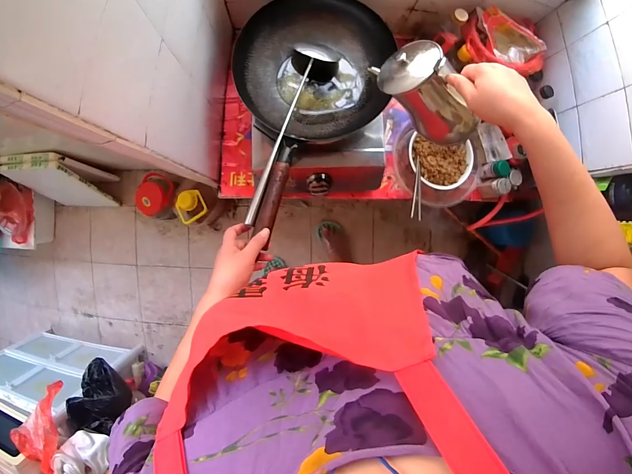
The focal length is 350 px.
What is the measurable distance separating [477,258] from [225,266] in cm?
124.6

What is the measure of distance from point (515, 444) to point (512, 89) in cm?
35.4

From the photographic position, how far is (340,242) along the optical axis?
1.372 metres

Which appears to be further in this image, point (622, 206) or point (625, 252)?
point (622, 206)

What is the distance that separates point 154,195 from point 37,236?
865mm

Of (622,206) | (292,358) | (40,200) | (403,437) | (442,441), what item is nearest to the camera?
(442,441)

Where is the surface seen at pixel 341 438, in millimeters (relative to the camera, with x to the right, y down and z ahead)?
(12, 123, 186)

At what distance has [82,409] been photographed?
2.374ft

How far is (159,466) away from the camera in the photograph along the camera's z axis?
191 millimetres

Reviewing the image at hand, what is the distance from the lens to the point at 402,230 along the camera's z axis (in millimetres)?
1420

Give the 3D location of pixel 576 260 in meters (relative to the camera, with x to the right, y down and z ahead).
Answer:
(0.281, 0.032, 0.302)

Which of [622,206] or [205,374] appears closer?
[205,374]

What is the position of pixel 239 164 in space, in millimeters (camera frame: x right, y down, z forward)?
(-188, -175, 823)

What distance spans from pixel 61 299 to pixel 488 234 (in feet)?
6.550

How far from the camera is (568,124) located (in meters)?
0.601

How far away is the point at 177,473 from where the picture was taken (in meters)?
0.185

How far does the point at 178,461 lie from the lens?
196mm

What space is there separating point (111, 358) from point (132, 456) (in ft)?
3.848

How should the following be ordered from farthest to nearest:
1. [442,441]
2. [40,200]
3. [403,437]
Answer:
[40,200]
[403,437]
[442,441]

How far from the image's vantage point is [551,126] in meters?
0.303

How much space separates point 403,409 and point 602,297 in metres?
0.187

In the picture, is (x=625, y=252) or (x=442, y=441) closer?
(x=442, y=441)

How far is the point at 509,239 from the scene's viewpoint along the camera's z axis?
129.6cm
